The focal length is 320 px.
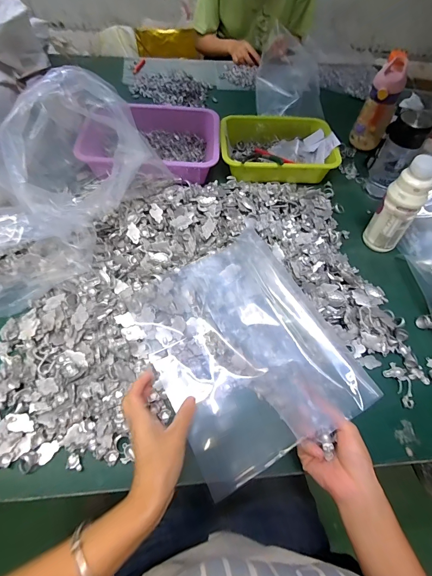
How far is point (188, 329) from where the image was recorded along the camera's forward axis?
49.9 cm

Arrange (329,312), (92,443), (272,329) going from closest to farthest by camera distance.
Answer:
1. (92,443)
2. (272,329)
3. (329,312)

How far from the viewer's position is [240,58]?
3.452 feet

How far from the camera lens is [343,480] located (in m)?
0.367

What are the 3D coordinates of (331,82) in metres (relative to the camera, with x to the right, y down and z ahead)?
(0.385, -0.683, 1.038)

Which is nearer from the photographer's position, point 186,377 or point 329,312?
point 186,377

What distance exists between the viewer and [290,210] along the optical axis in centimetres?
63.8

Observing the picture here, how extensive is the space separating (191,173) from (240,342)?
41.8cm

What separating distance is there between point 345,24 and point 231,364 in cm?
223.6

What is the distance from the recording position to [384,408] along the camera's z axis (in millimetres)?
488

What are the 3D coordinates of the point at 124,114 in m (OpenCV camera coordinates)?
(-0.136, -0.260, 0.478)

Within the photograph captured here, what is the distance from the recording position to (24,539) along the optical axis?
98.1 cm

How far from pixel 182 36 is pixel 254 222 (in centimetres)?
132.9

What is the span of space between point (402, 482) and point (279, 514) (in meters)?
0.856

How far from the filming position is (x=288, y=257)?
1.833 feet

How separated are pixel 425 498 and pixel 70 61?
5.977 ft

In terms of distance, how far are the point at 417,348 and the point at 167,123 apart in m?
0.735

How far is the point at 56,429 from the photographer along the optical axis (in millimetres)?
449

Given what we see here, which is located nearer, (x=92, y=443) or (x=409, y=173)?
(x=92, y=443)

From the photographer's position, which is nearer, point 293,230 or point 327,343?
point 327,343

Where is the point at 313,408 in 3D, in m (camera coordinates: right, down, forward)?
(0.125, 0.154, 0.417)

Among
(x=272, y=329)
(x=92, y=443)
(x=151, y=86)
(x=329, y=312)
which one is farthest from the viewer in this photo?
(x=151, y=86)

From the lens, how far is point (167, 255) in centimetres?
54.4
